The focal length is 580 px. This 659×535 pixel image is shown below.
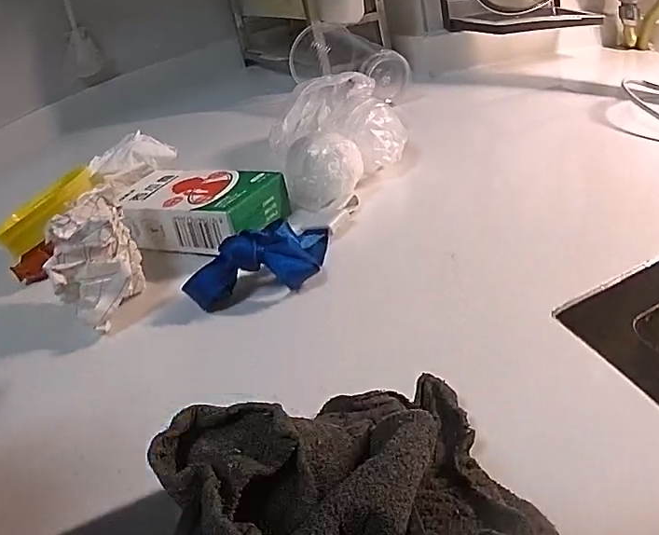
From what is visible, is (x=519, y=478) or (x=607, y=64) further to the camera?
(x=607, y=64)

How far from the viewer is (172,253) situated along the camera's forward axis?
30.7cm

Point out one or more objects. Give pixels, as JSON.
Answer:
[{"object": "dark grey cloth", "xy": [342, 487]}]

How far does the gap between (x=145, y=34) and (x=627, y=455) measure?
2.195 ft

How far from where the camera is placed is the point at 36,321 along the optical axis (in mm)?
279

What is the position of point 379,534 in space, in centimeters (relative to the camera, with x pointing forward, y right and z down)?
(10.4, 1.0, 5.2)

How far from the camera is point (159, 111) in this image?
0.598 m

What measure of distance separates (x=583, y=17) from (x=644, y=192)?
294 millimetres

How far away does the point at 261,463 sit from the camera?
0.116m

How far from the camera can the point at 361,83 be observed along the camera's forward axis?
0.368m

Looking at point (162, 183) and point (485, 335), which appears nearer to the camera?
point (485, 335)

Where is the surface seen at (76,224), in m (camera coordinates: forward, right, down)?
(0.252, -0.117, -0.024)

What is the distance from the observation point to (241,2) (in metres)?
0.647

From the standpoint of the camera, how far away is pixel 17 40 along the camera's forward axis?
1.857 feet

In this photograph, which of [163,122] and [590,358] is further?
[163,122]

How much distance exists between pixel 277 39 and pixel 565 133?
410mm

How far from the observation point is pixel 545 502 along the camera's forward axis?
0.149m

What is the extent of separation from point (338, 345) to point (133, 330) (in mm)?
100
